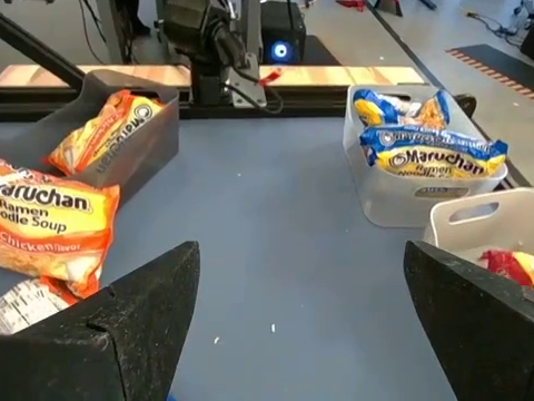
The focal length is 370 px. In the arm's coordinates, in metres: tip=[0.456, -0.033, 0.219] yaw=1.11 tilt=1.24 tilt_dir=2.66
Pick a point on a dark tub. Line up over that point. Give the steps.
Dark tub: pixel (151, 133)
Going straight down, the gripper lands: below the image
Offset right in the image ≈ -0.147 m
Offset up in the image ≈ 0.290 m
Image right, in the arm's axes = (cos(yaw), sin(yaw)) = (cos(1.11), sin(1.11)) = (0.445, 0.896)
Image up, in the arm's axes = (-sin(yaw), cos(yaw)) = (-0.896, 0.445)
Move = offset right × image right + offset up × image up = -0.147 × (0.445, 0.896) + 0.290 × (-0.896, 0.445) = (-0.325, -0.003) m
Target = tip + move = (0.456, -0.033) + (-0.325, -0.003) = (0.131, -0.036) m
Distance to move = √((-0.325)² + (-0.003)²) = 0.325 m
Lined up to begin with (within 0.02 m)? 0.325 ≥ 0.02, so no
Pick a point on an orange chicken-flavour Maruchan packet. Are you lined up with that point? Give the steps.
Orange chicken-flavour Maruchan packet: pixel (40, 217)
Going straight down, the gripper lands: below the image
Offset right in the image ≈ -0.195 m
Offset up in the image ≈ 0.141 m
Image right, in the arm's axes = (cos(yaw), sin(yaw)) = (cos(1.11), sin(1.11)) = (0.445, 0.896)
Image up, in the arm's axes = (-sin(yaw), cos(yaw)) = (-0.896, 0.445)
Move = offset right × image right + offset up × image up = -0.195 × (0.445, 0.896) + 0.141 × (-0.896, 0.445) = (-0.213, -0.112) m
Target = tip + move = (0.456, -0.033) + (-0.213, -0.112) = (0.243, -0.145) m
Distance to move = √((-0.213)² + (-0.112)²) = 0.241 m
Lined up (within 0.02 m)? 0.241 ≥ 0.02, so no
